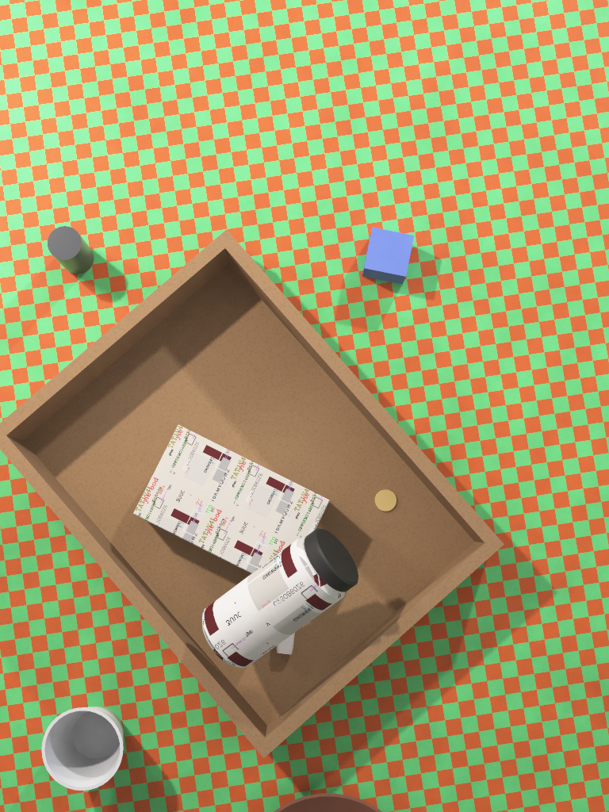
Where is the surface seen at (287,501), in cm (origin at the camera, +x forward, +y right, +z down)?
(120.7, -1.6, 9.1)

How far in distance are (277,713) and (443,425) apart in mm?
330

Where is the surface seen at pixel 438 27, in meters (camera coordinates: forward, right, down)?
(1.316, 0.139, -0.393)

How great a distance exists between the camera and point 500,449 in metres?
1.28

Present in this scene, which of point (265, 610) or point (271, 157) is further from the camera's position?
point (271, 157)

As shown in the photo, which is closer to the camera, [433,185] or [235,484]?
[235,484]

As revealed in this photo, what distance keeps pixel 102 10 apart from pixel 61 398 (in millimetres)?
410

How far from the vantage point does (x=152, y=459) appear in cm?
127.3

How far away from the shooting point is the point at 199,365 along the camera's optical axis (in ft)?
4.21

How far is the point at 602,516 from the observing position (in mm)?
1272

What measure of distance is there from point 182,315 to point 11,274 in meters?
0.18

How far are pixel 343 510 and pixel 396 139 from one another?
1.261ft

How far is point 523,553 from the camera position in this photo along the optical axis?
126.9 cm

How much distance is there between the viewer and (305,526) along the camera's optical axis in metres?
1.21

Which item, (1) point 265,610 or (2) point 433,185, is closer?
(1) point 265,610

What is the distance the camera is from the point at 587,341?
50.68 inches

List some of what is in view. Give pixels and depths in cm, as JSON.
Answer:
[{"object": "cylinder", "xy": [70, 250], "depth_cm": 122.1}, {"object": "block", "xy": [388, 255], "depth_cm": 125.2}]

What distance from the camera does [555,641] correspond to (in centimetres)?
126.1
